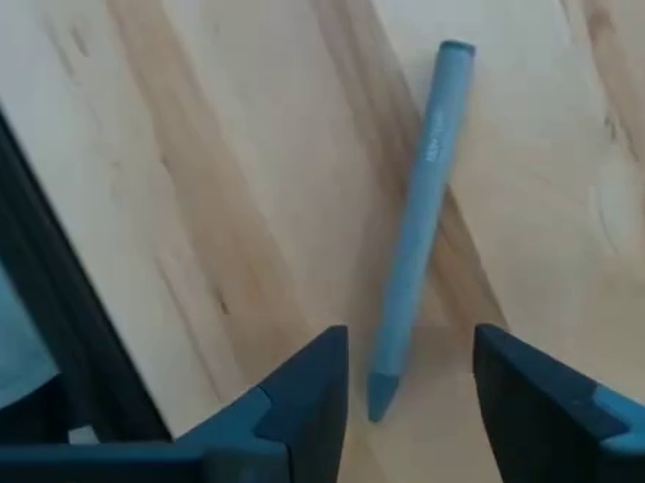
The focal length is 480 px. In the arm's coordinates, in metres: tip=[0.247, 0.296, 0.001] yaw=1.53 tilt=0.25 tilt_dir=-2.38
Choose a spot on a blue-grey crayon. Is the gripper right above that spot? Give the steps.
Blue-grey crayon: pixel (415, 224)
Where the gripper would land: (418, 341)
Gap right in the image ~ -0.001 m
Gap up in the image ~ 0.027 m
Image right, in the arm's axes = (cos(yaw), sin(yaw)) = (cos(1.53), sin(1.53)) = (0.041, 0.999)
Image up, in the arm's axes = (-sin(yaw), cos(yaw)) = (-0.999, 0.041)
Move = gap right * image right + gap up * image up = -0.001 * (0.041, 0.999) + 0.027 * (-0.999, 0.041) = (-0.027, 0.000) m
Goal = tip + move = (0.247, 0.296) + (-0.027, 0.000) = (0.220, 0.296) m
Distance to move = sqrt((-0.027)**2 + 0.000**2) = 0.027 m
Lined up (within 0.02 m)? 0.027 >= 0.02, so no
